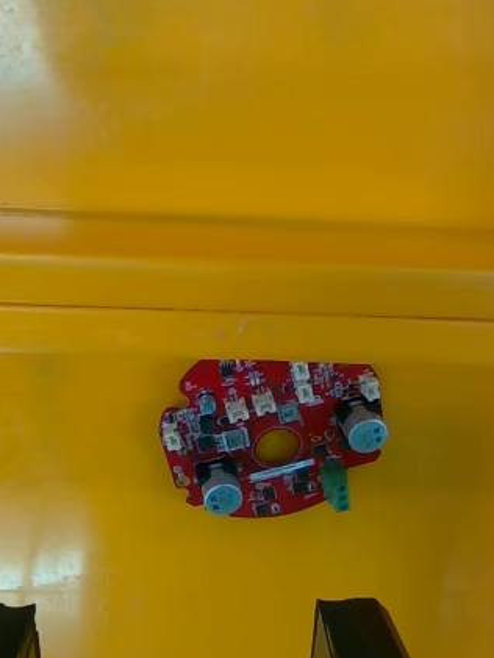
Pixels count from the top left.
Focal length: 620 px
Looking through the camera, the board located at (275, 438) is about 26.2 cm away.
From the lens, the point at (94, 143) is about 22.2 cm away.
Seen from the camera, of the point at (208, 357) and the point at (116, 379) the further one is the point at (116, 379).
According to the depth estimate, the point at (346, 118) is 23.3 cm from the camera.
